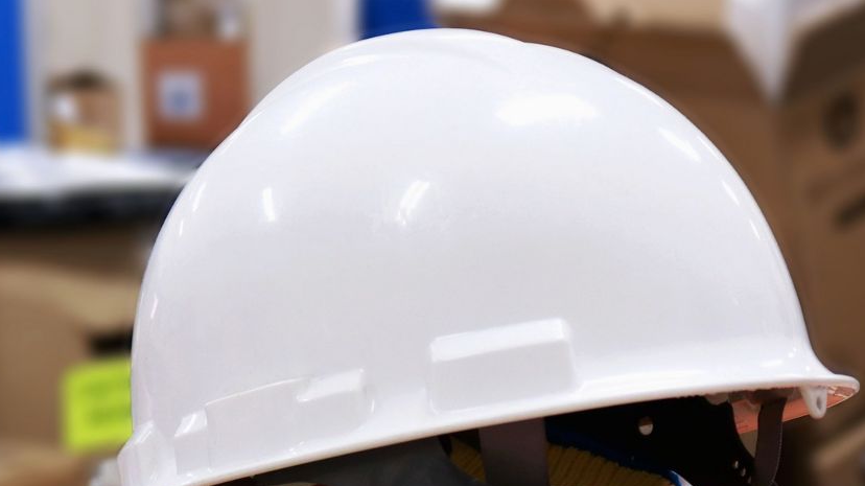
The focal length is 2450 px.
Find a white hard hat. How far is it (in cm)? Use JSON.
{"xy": [446, 265], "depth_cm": 67.5}
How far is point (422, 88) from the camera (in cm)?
70.0
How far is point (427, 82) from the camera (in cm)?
70.1
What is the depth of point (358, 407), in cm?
68.5
